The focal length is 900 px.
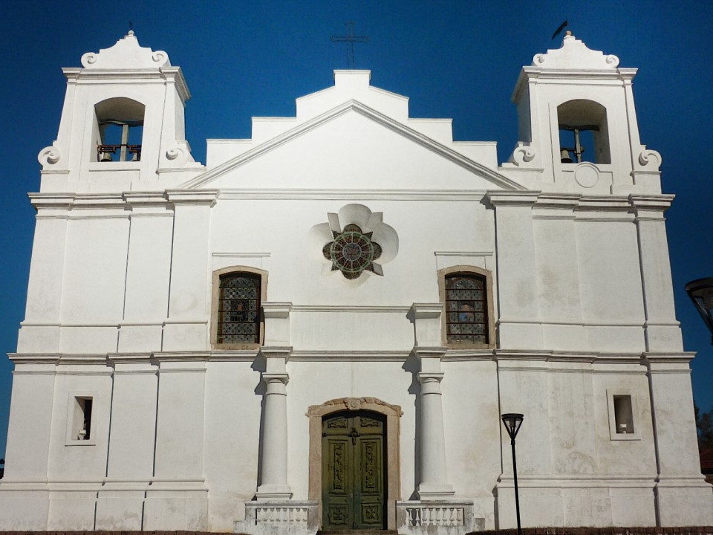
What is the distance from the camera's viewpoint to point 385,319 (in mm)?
20285

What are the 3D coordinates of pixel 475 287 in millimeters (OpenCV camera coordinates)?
(2747, 454, 20782)

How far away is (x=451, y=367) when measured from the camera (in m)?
19.9

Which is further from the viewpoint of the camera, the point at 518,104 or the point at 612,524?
the point at 518,104

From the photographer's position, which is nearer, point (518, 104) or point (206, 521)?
point (206, 521)

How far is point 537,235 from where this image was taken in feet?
69.2

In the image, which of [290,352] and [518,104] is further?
[518,104]

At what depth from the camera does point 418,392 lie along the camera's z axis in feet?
64.7

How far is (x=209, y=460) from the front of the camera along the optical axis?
19310mm

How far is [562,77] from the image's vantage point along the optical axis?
883 inches

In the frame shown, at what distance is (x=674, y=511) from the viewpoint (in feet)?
63.0

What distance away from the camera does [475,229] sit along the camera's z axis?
21.0 metres

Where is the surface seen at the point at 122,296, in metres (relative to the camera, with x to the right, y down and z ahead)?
(-5.33, 0.65, 20.52)

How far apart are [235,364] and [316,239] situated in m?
3.51

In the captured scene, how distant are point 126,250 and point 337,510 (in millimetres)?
7617

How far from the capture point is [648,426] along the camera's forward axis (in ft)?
65.5

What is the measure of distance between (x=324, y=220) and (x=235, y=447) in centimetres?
555

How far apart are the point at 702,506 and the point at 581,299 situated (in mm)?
5113

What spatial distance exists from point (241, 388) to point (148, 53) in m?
8.84

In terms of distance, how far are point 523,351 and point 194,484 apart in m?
7.68

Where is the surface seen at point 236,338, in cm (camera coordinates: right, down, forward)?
(-271, 160, 2030)
